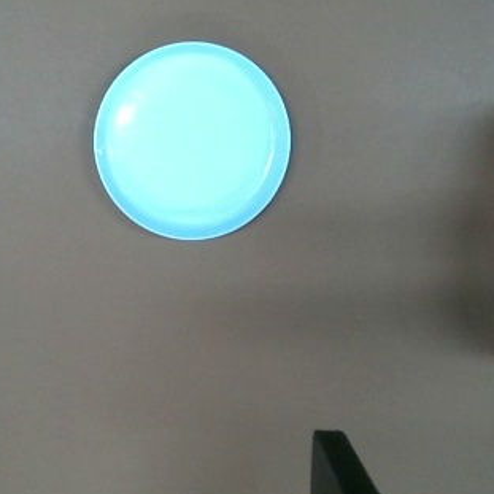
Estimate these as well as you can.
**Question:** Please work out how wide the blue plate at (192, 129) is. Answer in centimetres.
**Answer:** 18.6 cm.

